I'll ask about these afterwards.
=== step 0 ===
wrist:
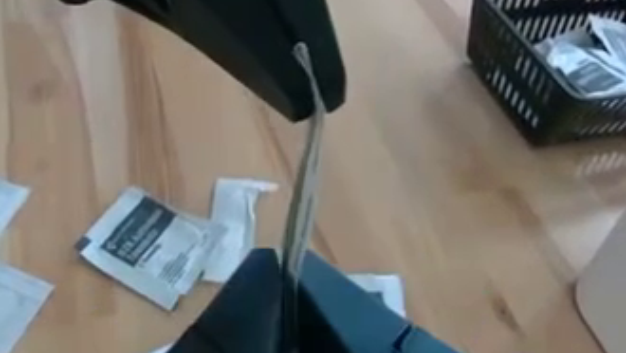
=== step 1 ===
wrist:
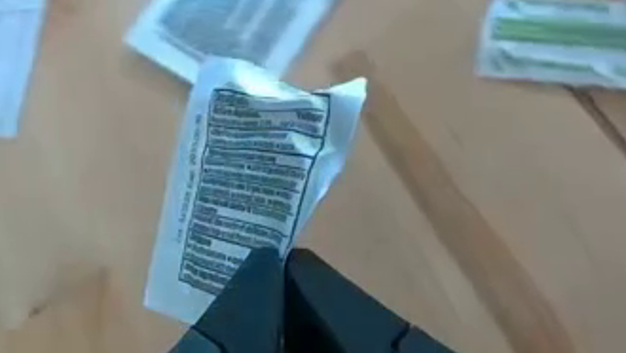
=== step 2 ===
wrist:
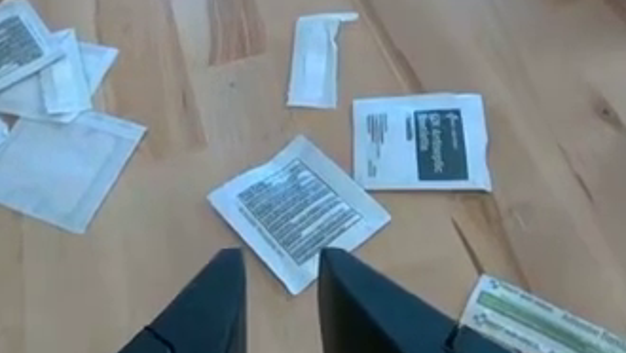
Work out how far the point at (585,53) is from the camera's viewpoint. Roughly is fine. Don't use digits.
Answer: thirty centimetres
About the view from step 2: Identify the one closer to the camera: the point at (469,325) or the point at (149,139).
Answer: the point at (469,325)
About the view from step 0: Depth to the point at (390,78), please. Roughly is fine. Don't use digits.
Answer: thirty-nine centimetres
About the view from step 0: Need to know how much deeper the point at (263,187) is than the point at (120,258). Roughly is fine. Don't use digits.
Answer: four centimetres
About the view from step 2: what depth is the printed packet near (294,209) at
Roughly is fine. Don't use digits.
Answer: twenty-six centimetres
